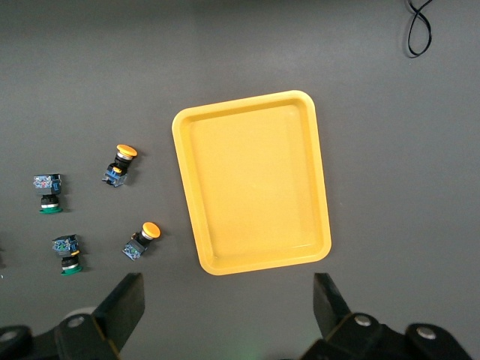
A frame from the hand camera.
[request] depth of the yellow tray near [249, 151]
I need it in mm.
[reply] About 567 mm.
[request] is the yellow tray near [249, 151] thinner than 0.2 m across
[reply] No
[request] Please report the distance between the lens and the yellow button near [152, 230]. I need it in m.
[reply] 0.590 m.
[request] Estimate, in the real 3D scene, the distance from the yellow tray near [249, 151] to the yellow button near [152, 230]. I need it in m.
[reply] 0.253 m or so.
